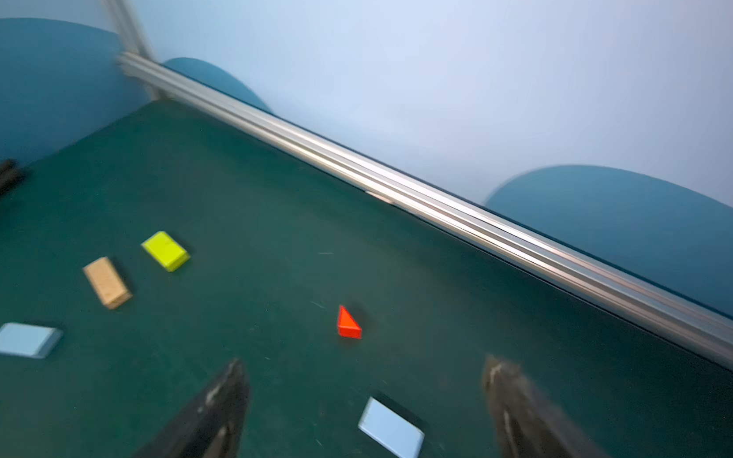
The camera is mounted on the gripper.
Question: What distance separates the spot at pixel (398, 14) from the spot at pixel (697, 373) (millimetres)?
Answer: Around 564 millimetres.

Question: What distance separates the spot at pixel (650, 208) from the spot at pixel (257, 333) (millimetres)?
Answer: Around 510 millimetres.

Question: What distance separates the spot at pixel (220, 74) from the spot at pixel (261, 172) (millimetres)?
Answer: Around 193 millimetres.

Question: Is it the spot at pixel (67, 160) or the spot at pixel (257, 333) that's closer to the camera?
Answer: It's the spot at pixel (257, 333).

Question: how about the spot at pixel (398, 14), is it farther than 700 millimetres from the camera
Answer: No

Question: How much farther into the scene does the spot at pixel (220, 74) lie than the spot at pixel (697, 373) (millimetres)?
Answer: Estimated 177 millimetres.

